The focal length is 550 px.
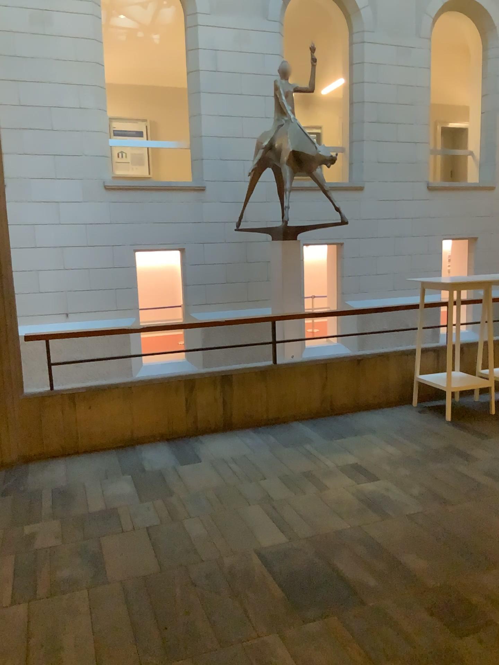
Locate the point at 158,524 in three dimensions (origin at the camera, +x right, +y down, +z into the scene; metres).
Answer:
(-0.50, 1.11, 3.06)

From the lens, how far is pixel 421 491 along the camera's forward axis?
11.0 ft

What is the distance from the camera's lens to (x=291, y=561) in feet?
8.78

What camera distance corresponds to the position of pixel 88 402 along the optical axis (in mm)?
4254

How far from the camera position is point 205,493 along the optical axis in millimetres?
3439

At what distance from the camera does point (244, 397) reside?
4699 mm

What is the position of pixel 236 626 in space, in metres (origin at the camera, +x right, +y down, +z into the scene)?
(-0.05, 1.23, 2.25)

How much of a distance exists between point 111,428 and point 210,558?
186 cm

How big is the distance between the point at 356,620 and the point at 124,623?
95cm

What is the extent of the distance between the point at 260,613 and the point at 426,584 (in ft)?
2.49

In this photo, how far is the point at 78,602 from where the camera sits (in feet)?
7.91

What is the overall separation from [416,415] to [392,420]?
0.86ft

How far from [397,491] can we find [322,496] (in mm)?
466

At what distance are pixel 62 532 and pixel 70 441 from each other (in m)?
1.27

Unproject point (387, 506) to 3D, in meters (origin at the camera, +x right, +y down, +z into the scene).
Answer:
(0.80, 1.05, 3.18)

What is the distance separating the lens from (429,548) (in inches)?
108

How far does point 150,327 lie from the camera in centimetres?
450

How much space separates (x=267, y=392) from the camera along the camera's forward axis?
15.7ft
